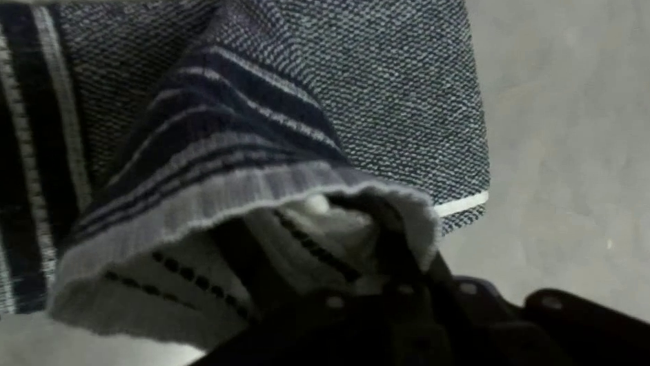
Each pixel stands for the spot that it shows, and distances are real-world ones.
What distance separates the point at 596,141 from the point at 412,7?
0.27 metres

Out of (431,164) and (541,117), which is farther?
(541,117)

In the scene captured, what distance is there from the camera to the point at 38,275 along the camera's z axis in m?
0.20

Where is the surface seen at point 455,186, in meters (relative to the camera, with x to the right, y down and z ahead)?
(0.077, 0.002, 0.301)

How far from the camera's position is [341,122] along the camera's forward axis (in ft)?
0.89

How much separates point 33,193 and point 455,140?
0.22 m

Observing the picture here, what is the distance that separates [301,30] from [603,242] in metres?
0.34

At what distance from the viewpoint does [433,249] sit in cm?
14.7

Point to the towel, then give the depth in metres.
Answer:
(388, 85), 0.283 metres

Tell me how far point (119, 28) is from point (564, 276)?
37.6 centimetres

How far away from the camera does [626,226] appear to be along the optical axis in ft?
1.53

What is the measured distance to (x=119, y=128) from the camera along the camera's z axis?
22.1cm

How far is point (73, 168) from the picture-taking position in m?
0.21

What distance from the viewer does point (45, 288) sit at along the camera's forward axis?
201 millimetres

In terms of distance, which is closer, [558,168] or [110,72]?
[110,72]

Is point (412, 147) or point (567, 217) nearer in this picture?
point (412, 147)

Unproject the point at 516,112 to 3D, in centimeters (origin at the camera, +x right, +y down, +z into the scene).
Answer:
(15.1, -5.5, 40.5)

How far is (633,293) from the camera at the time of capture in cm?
46.4
